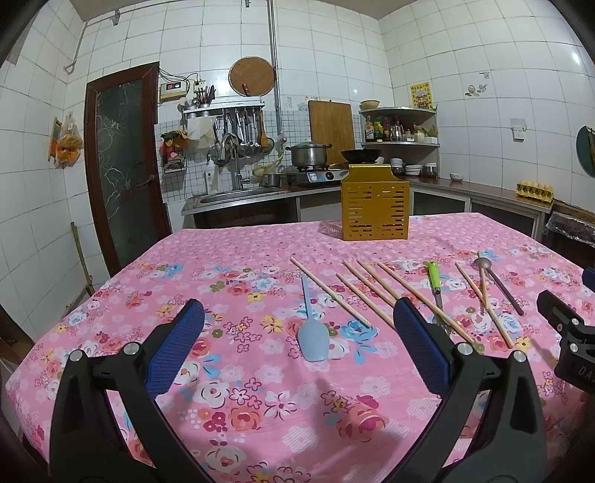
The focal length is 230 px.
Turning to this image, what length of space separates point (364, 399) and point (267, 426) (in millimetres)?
81

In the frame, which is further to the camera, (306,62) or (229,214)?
(306,62)

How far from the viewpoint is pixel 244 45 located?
1327mm

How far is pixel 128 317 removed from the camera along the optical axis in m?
0.257

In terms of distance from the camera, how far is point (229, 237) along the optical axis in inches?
23.00

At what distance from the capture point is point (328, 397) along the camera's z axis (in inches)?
6.10

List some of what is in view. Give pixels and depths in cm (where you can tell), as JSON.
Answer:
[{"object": "light blue spoon", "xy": [311, 331], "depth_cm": 23.1}, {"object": "pot", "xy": [309, 154], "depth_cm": 142.5}, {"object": "pink floral tablecloth", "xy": [231, 290], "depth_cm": 33.2}, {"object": "sink", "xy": [238, 195]}, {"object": "yellow slotted utensil holder", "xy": [375, 203], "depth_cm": 46.8}, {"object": "dark door", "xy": [123, 164], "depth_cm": 126.0}]

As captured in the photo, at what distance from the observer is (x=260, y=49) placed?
1.387 m

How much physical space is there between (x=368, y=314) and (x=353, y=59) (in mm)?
2398

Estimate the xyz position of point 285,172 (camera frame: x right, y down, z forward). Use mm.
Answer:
(-84, -485, 1675)

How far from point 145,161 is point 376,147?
6.495ft

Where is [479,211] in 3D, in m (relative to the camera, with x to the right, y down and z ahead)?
(1.105, -0.154, 1.060)

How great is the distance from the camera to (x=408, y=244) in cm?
44.4

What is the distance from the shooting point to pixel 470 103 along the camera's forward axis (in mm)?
1254

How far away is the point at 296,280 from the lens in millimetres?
353

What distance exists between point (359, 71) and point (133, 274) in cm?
239.6

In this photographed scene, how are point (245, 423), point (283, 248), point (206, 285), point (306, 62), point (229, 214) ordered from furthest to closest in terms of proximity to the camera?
point (306, 62)
point (229, 214)
point (283, 248)
point (206, 285)
point (245, 423)

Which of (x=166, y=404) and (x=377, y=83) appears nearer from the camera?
(x=166, y=404)
